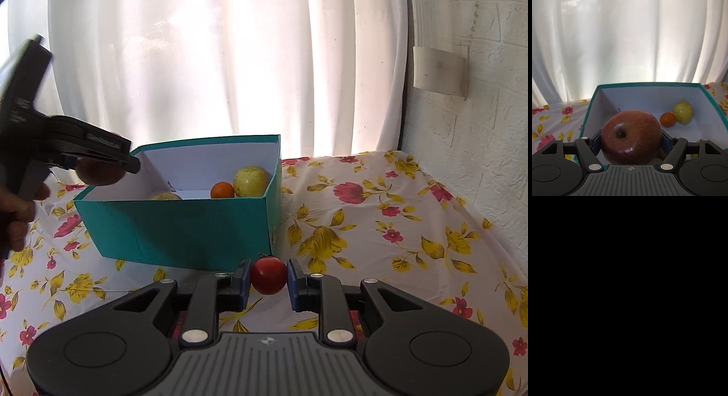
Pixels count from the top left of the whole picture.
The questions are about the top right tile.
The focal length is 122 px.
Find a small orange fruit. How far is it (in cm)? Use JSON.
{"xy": [667, 119], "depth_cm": 30.5}
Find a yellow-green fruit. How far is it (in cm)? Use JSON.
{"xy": [682, 112], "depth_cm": 30.2}
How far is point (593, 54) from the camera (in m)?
0.33
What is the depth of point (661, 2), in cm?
24.8
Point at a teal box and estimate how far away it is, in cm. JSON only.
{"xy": [727, 124], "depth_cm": 18.9}
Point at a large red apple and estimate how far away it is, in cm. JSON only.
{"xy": [631, 145], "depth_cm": 9.9}
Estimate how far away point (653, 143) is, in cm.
10.4
